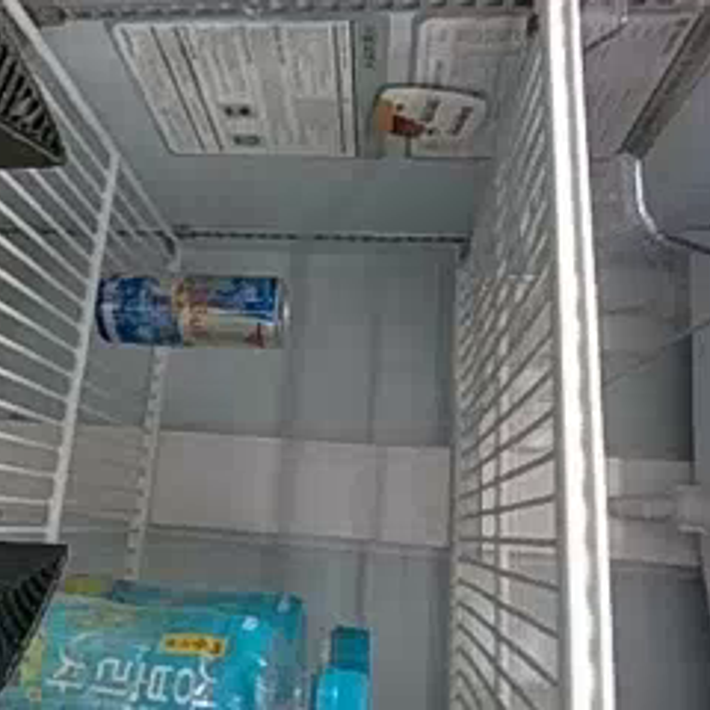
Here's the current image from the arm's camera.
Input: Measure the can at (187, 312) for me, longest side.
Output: 13.4 cm
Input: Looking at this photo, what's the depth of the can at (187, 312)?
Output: 44.4 cm
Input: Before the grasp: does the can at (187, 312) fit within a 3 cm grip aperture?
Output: no
